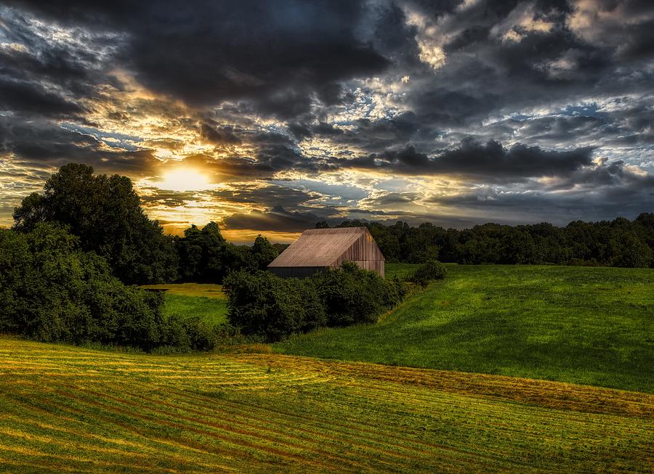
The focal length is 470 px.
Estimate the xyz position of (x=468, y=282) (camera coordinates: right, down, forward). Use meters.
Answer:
(21.52, 6.86, 71.69)

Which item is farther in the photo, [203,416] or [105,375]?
[105,375]

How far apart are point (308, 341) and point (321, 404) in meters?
23.6

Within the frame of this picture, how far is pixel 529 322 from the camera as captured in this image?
45.6m

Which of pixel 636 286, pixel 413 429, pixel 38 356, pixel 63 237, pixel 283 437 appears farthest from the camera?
pixel 636 286

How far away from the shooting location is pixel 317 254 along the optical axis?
69.1m

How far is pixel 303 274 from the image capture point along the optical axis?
220 ft

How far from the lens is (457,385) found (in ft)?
88.1

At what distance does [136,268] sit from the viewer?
7625 cm

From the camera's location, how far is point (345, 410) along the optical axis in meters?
18.3

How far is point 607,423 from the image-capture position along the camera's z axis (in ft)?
62.0

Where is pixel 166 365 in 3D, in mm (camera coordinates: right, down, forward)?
(-8157, 6548, 23969)

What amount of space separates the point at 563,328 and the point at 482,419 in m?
28.8

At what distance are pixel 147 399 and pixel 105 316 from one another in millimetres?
18849

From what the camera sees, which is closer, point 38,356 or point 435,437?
point 435,437

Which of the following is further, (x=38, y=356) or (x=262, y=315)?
(x=262, y=315)

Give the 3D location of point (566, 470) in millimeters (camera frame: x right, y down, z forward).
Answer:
(6543, 6375, 12867)

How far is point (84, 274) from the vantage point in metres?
34.6

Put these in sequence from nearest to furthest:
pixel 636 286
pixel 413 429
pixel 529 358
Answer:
pixel 413 429 → pixel 529 358 → pixel 636 286

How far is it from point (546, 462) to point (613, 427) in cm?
682

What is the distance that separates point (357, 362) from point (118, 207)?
171 ft

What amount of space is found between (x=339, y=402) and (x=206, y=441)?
8.32 meters

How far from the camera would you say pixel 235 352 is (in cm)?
3603
